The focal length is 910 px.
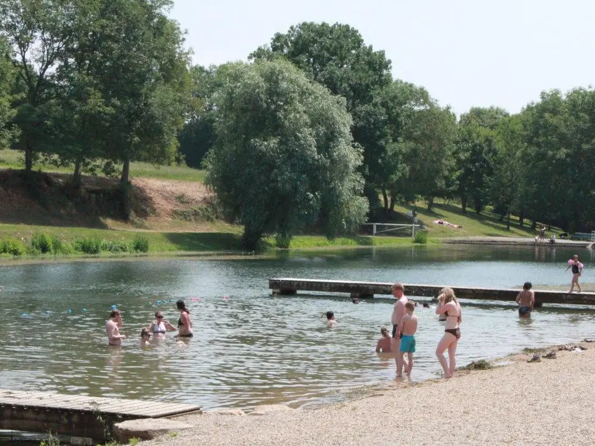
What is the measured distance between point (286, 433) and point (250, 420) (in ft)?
5.24

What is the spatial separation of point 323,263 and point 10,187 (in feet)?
94.2

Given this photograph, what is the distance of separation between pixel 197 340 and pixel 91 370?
6.17 meters

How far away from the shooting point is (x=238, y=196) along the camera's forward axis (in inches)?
2809

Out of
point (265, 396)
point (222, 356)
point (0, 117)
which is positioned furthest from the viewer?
point (0, 117)

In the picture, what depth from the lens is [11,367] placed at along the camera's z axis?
22.5 meters

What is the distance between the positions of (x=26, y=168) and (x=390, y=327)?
5317cm

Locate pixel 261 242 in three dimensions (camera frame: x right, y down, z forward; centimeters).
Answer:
(-306, 165, 7686)

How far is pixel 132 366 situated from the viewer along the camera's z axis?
76.0ft

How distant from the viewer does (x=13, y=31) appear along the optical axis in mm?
73969

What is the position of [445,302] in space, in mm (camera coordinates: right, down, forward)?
(3279, 1767, 20201)

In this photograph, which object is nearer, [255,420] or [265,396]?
[255,420]

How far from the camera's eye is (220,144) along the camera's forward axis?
74.2 meters

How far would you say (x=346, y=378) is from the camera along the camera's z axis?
21989 millimetres

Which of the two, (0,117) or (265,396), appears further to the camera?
(0,117)

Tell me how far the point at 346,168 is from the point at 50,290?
3477cm

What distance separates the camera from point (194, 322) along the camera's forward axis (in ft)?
106

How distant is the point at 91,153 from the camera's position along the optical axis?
249 feet

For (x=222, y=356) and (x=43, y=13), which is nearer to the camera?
(x=222, y=356)

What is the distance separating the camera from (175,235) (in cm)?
7477

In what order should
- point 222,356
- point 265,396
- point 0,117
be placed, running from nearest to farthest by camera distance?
1. point 265,396
2. point 222,356
3. point 0,117

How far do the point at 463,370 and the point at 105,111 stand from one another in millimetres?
55877

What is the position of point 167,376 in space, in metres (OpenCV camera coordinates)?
(-3.12, 3.68, 21.74)
